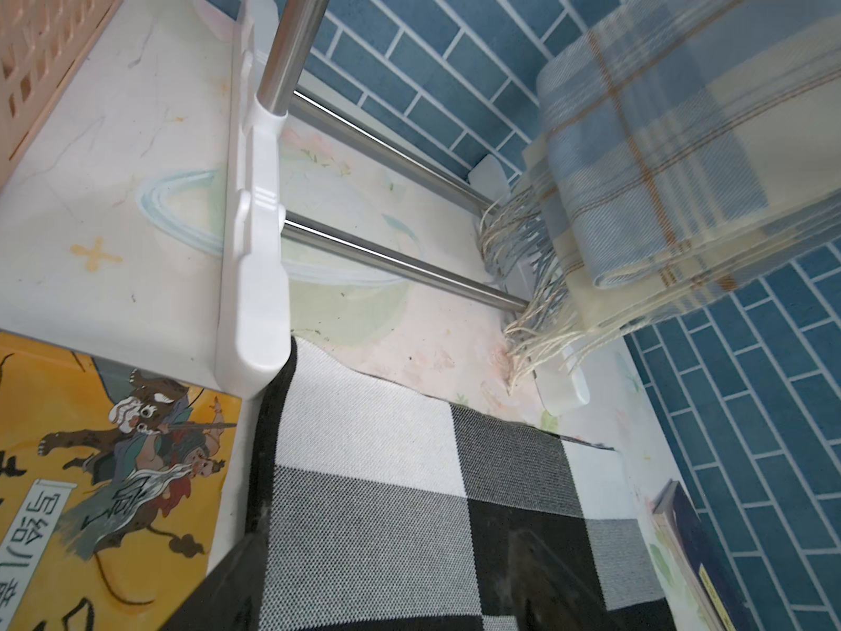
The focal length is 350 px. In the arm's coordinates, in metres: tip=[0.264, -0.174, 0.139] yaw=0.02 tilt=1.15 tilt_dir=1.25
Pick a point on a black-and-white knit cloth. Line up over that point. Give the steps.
Black-and-white knit cloth: pixel (427, 516)
Where the gripper would land: (242, 557)
Gap right in the picture ≈ 0.123 m
Gap up in the picture ≈ 0.026 m
Picture right, in the arm's axes = (cos(yaw), sin(yaw)) = (cos(0.02), sin(0.02)) = (1.000, 0.020)
Picture up, in the arm's axes = (-sin(yaw), cos(yaw)) = (-0.020, 1.000)
Move = gap right × picture right + gap up × picture up = 0.123 × (1.000, 0.020) + 0.026 × (-0.020, 1.000) = (0.122, 0.028) m
New position = tip + move = (0.264, -0.174) + (0.122, 0.028) = (0.386, -0.146) m
Distance to move = √(0.122² + 0.028²) = 0.125 m
Already lined up (within 0.02 m)? 0.125 ≥ 0.02, so no
